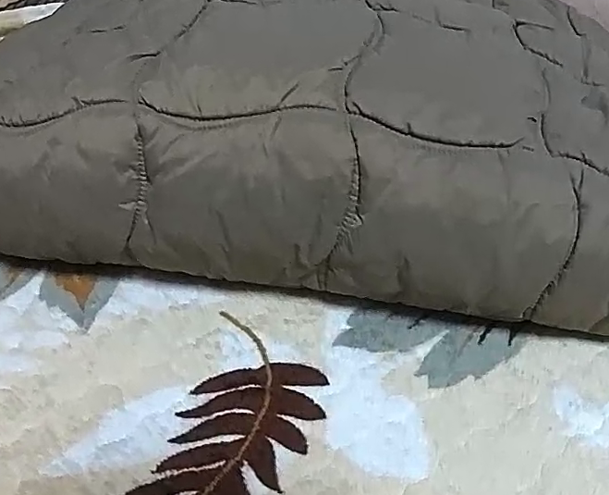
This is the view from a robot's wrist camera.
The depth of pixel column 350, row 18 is 28.8 centimetres.
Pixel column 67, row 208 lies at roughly 26.3 centimetres from the camera.
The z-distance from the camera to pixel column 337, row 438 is 22.2 centimetres.
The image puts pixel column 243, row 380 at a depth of 24.6 centimetres.
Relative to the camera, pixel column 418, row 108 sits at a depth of 23.6 centimetres.
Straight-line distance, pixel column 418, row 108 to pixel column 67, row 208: 16.9 centimetres.
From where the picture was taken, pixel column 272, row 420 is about 22.9 centimetres away.
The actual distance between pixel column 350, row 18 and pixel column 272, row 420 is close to 20.6 centimetres.
